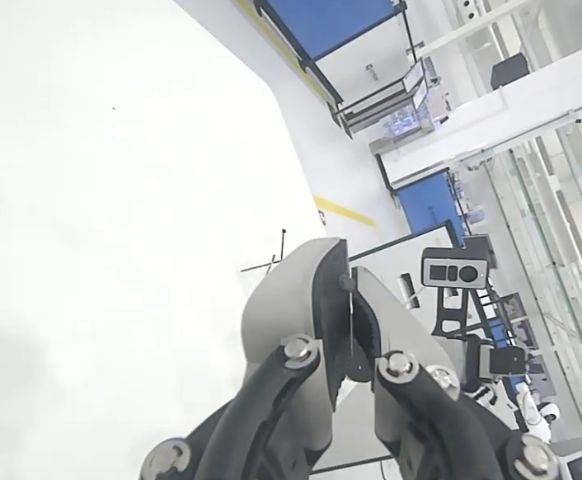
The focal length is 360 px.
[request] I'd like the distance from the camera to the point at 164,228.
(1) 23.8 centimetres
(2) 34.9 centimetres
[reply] 2
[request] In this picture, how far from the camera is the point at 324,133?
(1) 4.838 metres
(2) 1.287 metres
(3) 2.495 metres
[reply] 3
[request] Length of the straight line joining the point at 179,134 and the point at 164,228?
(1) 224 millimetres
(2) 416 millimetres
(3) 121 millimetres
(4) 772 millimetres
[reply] 3
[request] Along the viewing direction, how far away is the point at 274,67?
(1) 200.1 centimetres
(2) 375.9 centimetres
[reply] 1
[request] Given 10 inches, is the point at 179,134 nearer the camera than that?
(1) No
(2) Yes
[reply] 1
